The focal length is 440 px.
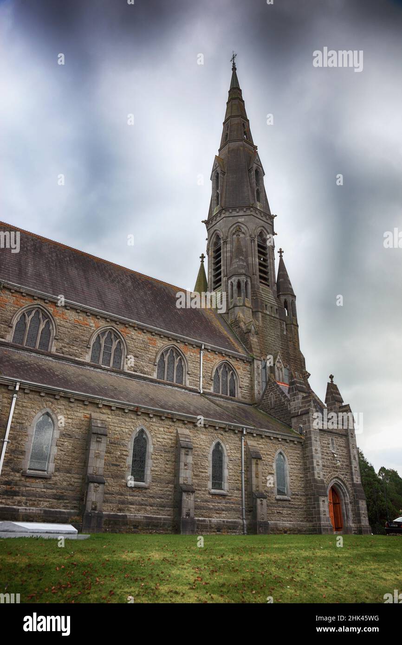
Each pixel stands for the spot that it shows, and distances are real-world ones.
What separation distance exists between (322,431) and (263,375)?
5837 millimetres

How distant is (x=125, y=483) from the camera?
1825 cm

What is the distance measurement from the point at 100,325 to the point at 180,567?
51.8 feet

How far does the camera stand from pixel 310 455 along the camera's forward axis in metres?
24.6

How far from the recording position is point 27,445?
16.5 m

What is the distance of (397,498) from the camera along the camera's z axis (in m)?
68.2

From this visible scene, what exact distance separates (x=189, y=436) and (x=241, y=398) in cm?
864

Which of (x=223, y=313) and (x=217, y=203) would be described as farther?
(x=217, y=203)

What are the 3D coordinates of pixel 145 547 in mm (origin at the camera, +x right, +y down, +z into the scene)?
(-1534, 6181, 12148)

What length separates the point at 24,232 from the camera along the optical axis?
2611 centimetres

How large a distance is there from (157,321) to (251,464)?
1012cm

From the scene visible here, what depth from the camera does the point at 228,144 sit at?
4578cm

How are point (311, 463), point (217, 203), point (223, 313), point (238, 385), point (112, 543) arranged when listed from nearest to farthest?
point (112, 543), point (311, 463), point (238, 385), point (223, 313), point (217, 203)

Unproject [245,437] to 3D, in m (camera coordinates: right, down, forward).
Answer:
(2.27, 5.91, 22.70)

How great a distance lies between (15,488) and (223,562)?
8.80 m

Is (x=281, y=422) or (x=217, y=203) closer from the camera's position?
(x=281, y=422)

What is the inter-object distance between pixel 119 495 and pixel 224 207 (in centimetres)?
2934

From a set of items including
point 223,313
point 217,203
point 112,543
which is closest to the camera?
point 112,543

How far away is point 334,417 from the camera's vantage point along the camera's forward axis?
27625 millimetres

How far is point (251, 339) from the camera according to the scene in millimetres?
31531

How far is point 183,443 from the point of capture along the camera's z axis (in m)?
20.0

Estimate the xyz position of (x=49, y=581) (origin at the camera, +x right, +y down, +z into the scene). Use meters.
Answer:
(-2.75, 4.69, 8.02)
